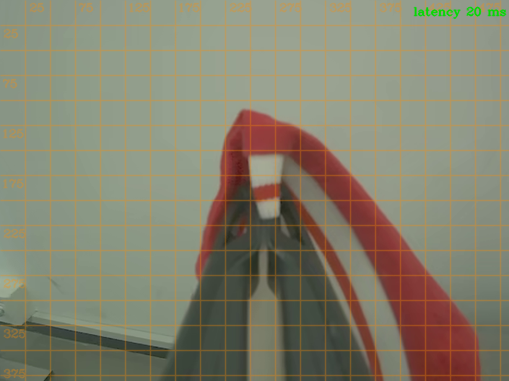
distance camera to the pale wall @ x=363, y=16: 39.2 cm
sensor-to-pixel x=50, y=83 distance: 52.1 cm
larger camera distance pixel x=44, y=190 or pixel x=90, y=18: pixel x=44, y=190
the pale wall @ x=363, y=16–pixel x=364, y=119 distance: 12.0 cm
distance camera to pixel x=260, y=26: 42.1 cm
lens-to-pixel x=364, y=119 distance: 43.8 cm
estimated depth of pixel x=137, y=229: 59.5 cm
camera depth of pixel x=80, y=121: 53.5 cm
